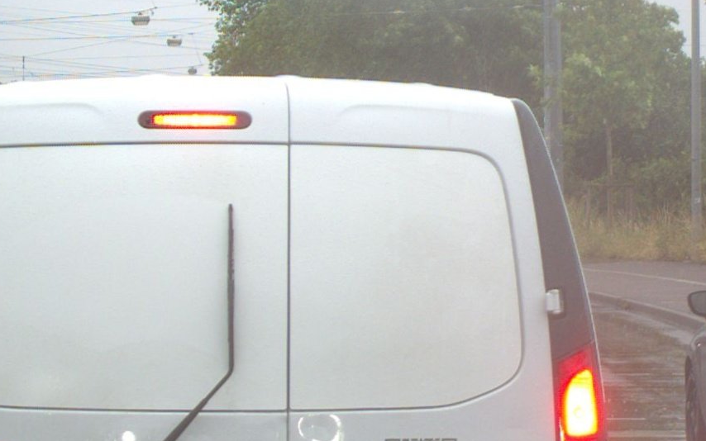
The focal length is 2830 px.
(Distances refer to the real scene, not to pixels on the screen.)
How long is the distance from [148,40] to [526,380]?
104 centimetres

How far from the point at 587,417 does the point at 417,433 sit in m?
0.90

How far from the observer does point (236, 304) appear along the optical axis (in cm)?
577

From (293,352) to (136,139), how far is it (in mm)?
539

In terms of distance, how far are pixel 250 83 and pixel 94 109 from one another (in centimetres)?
34

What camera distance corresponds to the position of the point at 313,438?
5763 millimetres

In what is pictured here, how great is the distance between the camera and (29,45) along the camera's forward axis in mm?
5750

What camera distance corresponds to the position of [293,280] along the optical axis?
5.79 m

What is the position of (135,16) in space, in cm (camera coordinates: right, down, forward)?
(-44, -41, 579)

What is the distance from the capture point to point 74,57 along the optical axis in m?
5.81

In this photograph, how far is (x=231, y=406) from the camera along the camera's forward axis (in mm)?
5747

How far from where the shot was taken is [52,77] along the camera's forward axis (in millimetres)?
5840

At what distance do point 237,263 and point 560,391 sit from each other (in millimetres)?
714

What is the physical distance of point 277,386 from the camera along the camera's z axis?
577 centimetres

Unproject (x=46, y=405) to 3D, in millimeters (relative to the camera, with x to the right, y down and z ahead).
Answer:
(-623, 374, 5770)

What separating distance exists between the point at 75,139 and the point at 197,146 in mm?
527

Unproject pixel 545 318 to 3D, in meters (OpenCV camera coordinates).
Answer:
(0.40, 0.20, 5.83)

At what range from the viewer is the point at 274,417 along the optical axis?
574 centimetres
